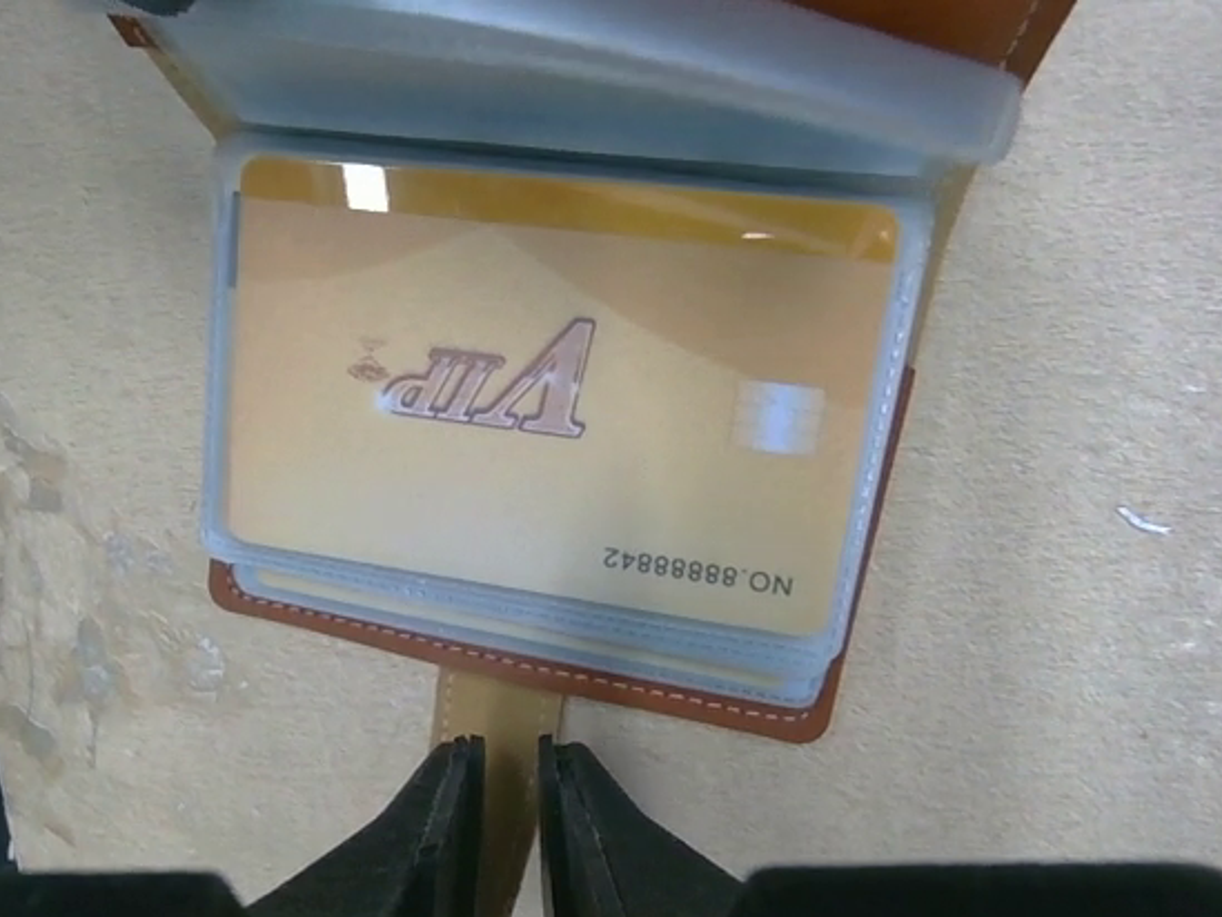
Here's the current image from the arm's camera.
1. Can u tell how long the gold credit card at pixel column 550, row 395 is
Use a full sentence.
The overall length of the gold credit card at pixel column 550, row 395 works out to 90 mm.
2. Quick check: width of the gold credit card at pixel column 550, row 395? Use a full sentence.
From the image, the width of the gold credit card at pixel column 550, row 395 is estimated at 55 mm.
